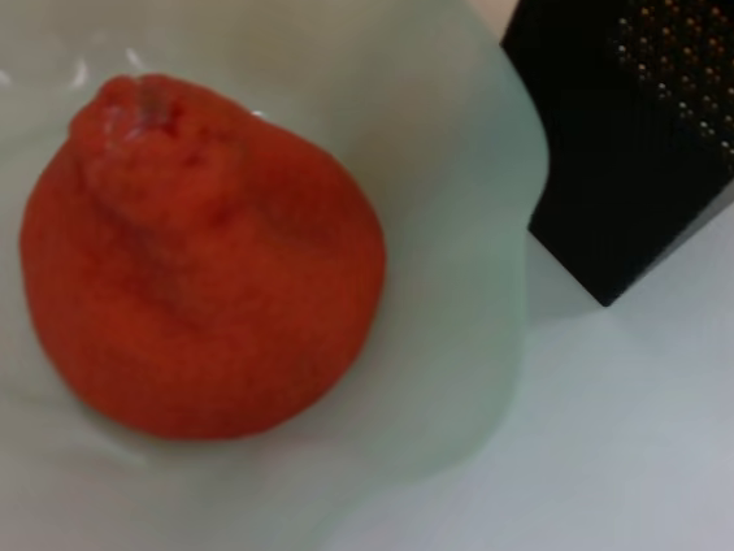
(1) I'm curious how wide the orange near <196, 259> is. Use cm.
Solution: 8.3 centimetres
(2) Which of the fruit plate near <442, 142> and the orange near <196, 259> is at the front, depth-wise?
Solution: the orange
